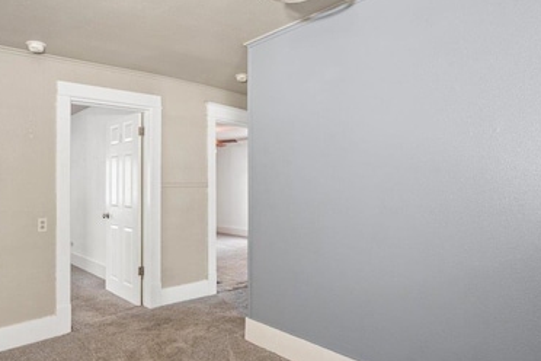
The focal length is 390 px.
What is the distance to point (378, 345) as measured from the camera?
2.44 metres

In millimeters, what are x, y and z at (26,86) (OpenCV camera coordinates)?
(-1999, -773, 2871)

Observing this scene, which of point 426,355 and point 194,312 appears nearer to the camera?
point 426,355

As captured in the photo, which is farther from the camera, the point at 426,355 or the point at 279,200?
the point at 279,200

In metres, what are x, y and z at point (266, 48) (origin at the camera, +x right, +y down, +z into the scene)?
(-0.06, -1.01, 3.03)

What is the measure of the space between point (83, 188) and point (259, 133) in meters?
3.33

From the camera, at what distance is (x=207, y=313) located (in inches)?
145

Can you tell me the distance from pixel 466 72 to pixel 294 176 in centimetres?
117

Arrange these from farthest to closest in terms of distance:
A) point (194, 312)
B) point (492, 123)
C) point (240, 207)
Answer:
point (240, 207)
point (194, 312)
point (492, 123)

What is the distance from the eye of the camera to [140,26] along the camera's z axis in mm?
2611

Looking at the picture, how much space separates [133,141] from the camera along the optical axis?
12.6ft

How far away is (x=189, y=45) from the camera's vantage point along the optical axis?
3.06 m

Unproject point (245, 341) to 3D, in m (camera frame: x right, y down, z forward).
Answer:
(-0.23, 1.29, 3.11)

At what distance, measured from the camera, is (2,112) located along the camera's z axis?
2.72 m

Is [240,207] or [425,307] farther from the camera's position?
[240,207]

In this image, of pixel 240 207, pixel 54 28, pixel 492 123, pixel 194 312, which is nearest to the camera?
pixel 492 123

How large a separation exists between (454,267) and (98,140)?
4.12 metres

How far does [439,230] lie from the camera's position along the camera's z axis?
2256mm

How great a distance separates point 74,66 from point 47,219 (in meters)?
1.36

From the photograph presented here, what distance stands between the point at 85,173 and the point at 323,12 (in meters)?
3.91

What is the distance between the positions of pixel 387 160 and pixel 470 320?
0.92 m

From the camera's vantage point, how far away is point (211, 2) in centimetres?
237

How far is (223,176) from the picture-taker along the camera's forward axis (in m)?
10.5
